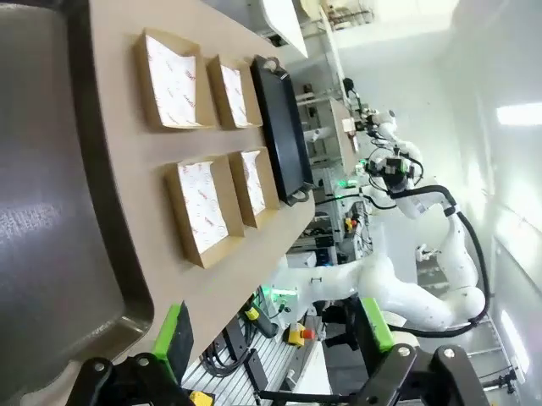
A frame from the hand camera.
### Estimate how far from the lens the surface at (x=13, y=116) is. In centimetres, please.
around 19.3 centimetres

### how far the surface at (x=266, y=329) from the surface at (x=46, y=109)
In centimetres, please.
around 80.3 centimetres

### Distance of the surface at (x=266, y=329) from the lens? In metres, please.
around 0.857 metres

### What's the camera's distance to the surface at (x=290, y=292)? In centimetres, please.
around 96.6 centimetres

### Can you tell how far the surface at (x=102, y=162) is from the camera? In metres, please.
around 0.270 metres

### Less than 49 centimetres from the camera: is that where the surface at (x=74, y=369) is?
yes

